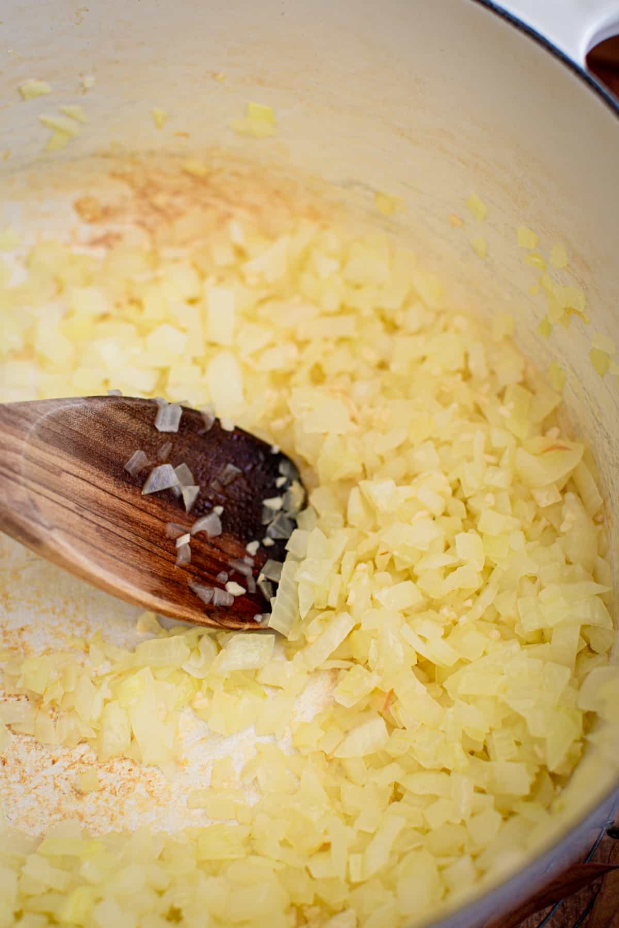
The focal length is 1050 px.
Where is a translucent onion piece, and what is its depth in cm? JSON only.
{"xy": [286, 598], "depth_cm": 26.0}
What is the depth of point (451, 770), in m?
0.232
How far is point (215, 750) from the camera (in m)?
0.257
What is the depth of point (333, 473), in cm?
27.6
